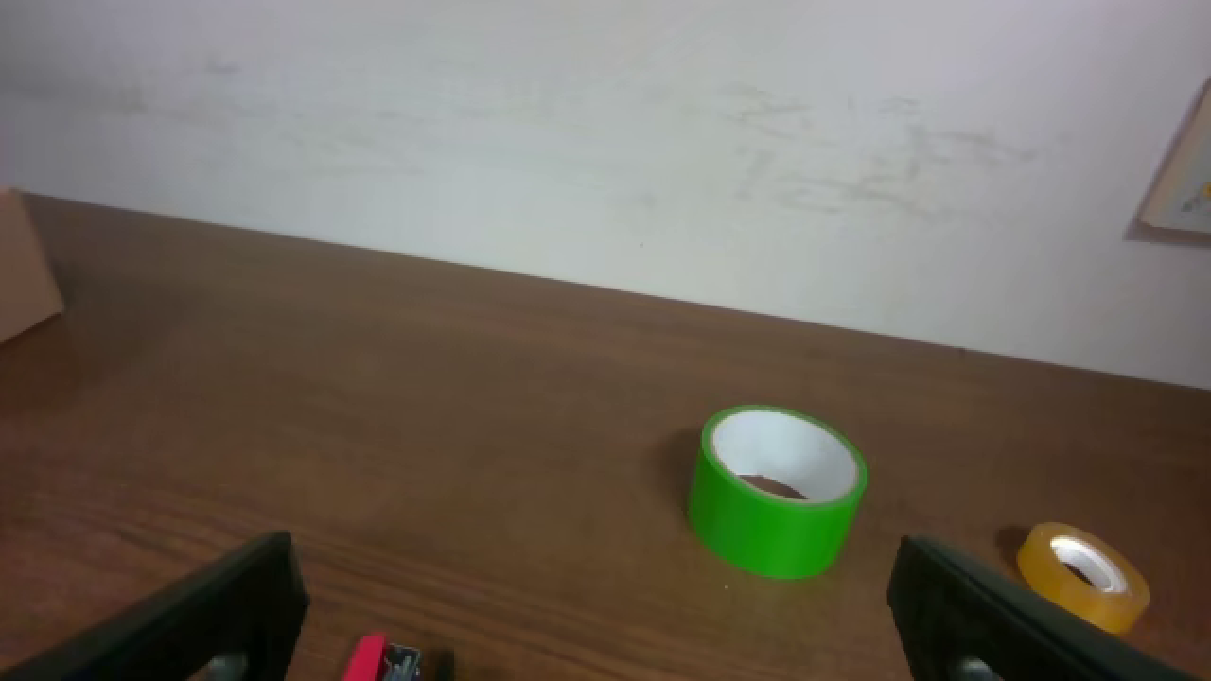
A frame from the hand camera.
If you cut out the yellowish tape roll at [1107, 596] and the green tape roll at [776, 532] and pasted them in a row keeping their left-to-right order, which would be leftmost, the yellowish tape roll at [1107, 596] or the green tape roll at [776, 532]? the green tape roll
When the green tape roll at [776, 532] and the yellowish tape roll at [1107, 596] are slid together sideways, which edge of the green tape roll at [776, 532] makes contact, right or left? right
